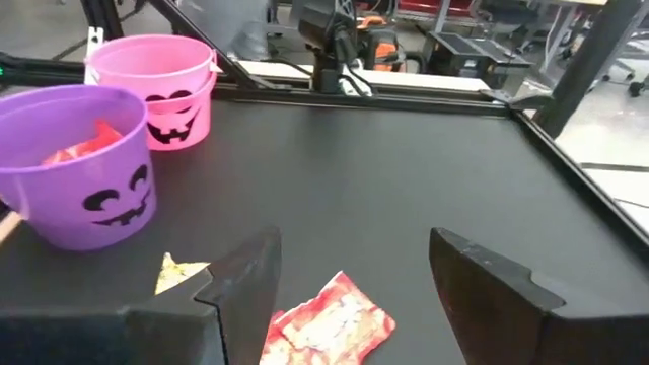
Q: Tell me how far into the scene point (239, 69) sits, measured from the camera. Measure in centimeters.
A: about 56.1 cm
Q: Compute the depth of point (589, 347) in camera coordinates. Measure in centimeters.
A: about 4.8 cm
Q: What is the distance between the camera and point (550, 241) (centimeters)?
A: about 39.3 cm
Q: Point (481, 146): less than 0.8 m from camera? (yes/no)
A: yes
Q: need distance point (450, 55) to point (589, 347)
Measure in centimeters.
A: about 226.2 cm
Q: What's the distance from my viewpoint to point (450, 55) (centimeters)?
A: about 203.0 cm
